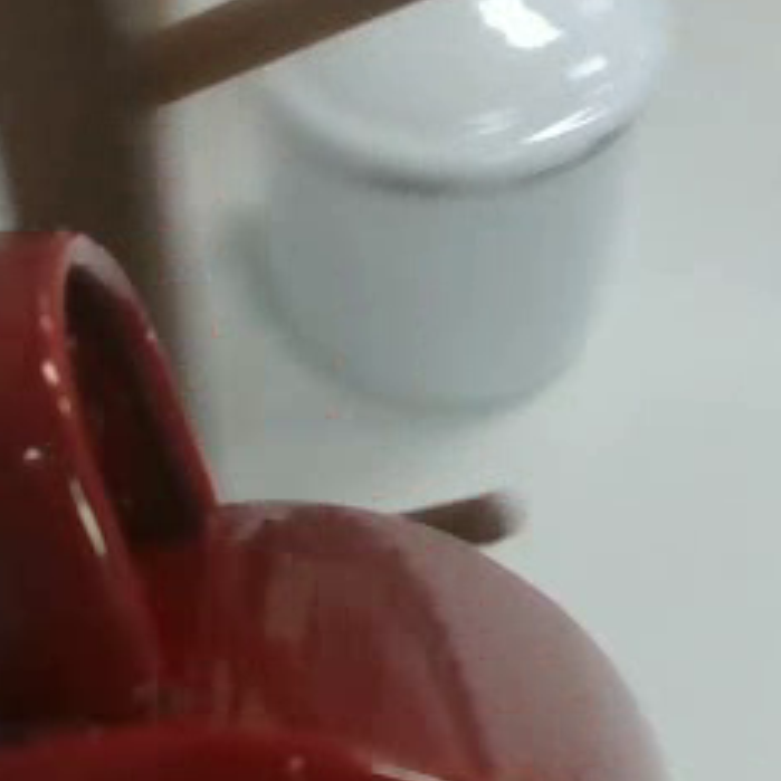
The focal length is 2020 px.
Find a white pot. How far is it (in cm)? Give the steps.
Location: (450, 142)
Edge pixels: (269, 160), (625, 160)
Span in the image = 625 - 269 = 356 px
Actual span ≈ 9.3 cm
Distance from the camera = focal length · actual span / span in the image = 2020 · 9.3 / 356 = 52.8 cm
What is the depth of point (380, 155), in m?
0.503
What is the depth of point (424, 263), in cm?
53.5
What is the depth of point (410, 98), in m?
0.498
